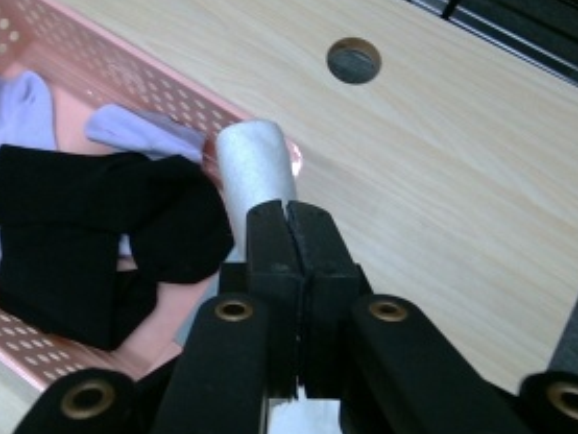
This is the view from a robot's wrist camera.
Tell me whether the spot at (428, 311) is closer to the camera than the spot at (541, 399).

No

Who is nearer to the camera, the spot at (276, 3) or the spot at (203, 119)?

The spot at (203, 119)

distance camera the spot at (545, 278)
Say it as you would aloud.

Thirty-eight centimetres

The spot at (362, 430) vs the spot at (207, 82): is the first one nearer the camera?

Yes

The spot at (545, 278) and the spot at (203, 119): distance? Say it as you would aloud.

Twenty-nine centimetres

If you measured straight from the spot at (428, 311) to the spot at (276, 3) with a ruler, what would you get? Say it as you would aloud.

Thirty centimetres

